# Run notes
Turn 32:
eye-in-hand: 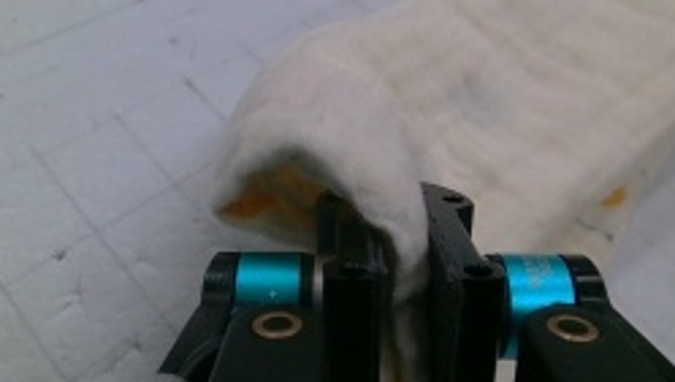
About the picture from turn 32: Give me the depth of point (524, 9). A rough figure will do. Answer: 15 cm
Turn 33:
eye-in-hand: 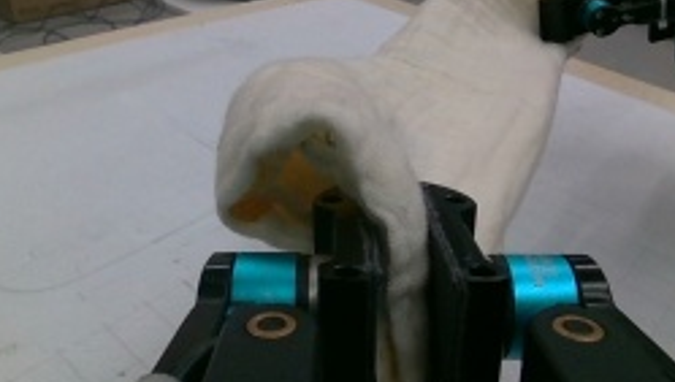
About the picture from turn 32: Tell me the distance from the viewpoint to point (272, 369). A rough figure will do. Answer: 6 cm
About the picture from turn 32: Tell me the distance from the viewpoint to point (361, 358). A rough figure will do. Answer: 8 cm
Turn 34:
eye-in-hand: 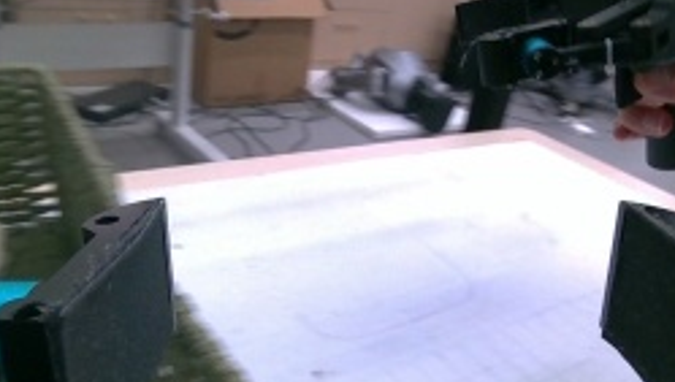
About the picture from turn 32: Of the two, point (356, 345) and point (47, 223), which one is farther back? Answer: Point (47, 223)
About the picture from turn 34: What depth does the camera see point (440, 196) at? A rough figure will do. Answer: 58 cm
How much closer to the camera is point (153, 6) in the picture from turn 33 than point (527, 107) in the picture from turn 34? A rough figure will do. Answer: 104 cm
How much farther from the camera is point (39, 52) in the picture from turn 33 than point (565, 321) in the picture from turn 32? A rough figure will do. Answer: 39 cm
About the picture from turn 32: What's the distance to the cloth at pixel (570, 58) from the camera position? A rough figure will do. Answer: 14 cm
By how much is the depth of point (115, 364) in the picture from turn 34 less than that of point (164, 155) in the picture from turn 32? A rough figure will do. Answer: 6 cm
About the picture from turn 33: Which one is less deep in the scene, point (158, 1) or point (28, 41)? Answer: Point (28, 41)
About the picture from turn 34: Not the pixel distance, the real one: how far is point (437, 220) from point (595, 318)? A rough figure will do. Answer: 16 cm
